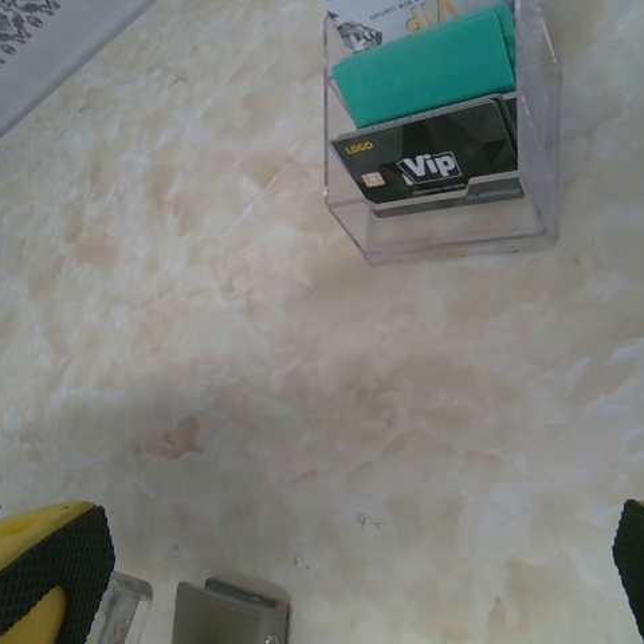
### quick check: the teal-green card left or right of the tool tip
Right.

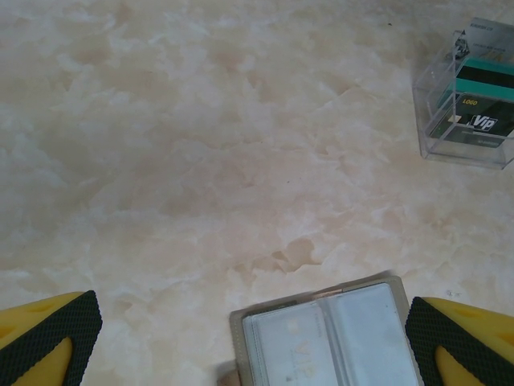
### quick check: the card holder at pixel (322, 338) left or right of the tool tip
Right.

